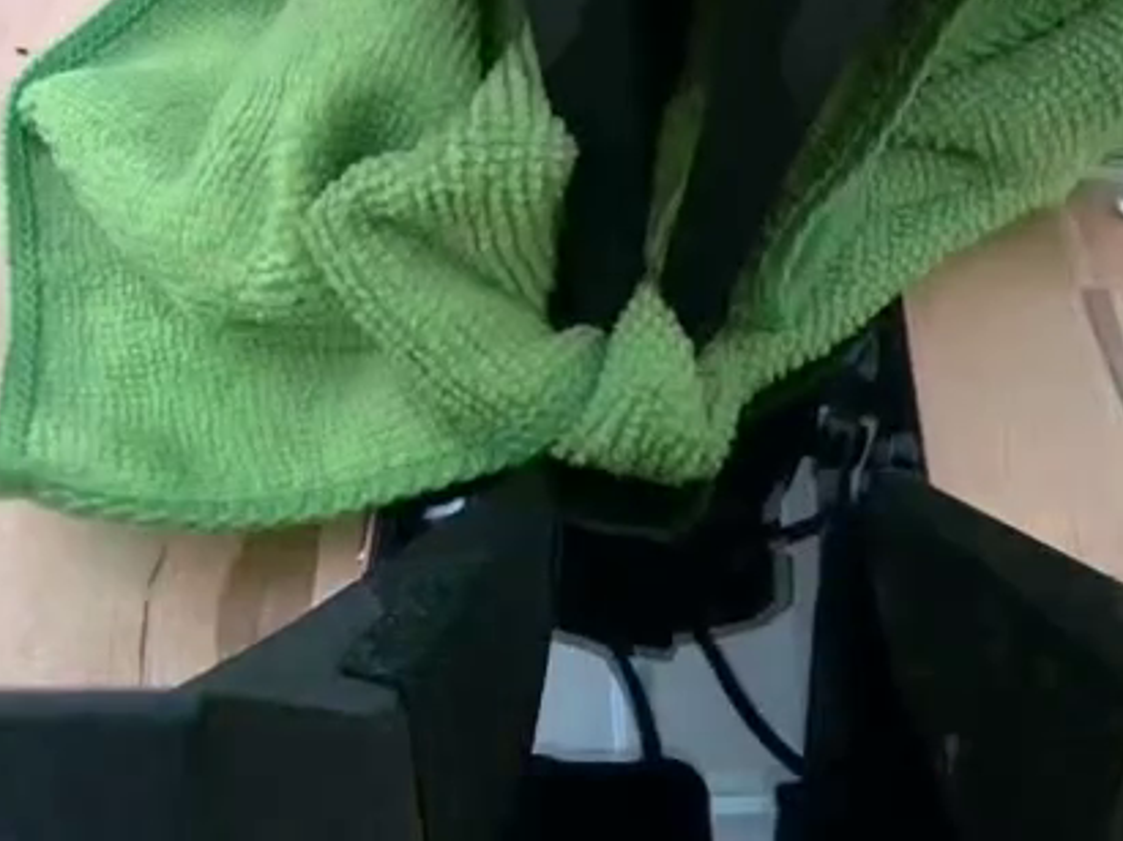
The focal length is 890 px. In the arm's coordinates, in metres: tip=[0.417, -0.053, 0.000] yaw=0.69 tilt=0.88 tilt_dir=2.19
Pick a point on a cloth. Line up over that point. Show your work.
Cloth: pixel (629, 391)
Going straight down, the gripper lands at: (707, 534)
Error right in the picture ≈ -0.011 m
Error up in the picture ≈ 0.013 m
Picture right, in the arm's axes = (cos(yaw), sin(yaw)) = (cos(0.69), sin(0.69)) = (0.771, 0.637)
Picture up, in the arm's axes = (-sin(yaw), cos(yaw)) = (-0.637, 0.771)
Move = error right × picture right + error up × picture up = -0.011 × (0.771, 0.637) + 0.013 × (-0.637, 0.771) = (-0.017, 0.003) m
Target = tip + move = (0.417, -0.053) + (-0.017, 0.003) = (0.400, -0.050) m
Distance to move = √((-0.017)² + 0.003²) = 0.017 m
Lined up before the move (within 0.02 m)? 0.017 < 0.02, so yes
